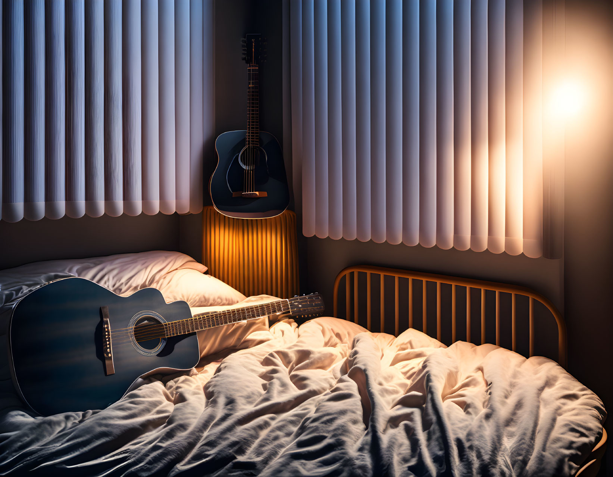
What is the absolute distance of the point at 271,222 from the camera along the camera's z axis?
2127 mm

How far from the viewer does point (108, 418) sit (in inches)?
41.5

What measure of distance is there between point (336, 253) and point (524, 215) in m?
0.97

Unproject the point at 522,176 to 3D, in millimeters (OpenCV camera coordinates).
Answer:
(800, -230, 1436)

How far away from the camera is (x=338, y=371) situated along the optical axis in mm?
1332

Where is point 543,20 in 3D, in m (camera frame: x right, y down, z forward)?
(0.82, -0.76, 1.34)

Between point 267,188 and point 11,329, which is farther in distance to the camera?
point 267,188

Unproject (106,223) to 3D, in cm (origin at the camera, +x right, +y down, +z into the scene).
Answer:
(-112, -8, 218)

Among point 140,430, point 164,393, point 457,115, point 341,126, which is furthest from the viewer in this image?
point 341,126

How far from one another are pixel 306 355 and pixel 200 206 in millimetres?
1139

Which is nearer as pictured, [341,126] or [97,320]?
[97,320]

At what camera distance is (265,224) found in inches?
83.8

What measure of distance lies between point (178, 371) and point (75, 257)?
1073mm

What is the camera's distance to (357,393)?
1130mm

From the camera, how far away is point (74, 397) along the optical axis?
1220 mm

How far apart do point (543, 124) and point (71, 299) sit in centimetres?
175

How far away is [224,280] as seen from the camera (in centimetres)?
221

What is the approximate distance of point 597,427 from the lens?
1.02 metres

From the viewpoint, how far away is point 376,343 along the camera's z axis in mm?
1580

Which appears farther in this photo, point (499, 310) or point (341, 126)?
point (341, 126)

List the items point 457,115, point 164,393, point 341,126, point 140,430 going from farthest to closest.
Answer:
point 341,126 → point 457,115 → point 164,393 → point 140,430

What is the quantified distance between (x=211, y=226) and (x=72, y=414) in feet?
4.02

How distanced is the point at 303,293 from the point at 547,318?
48.9 inches
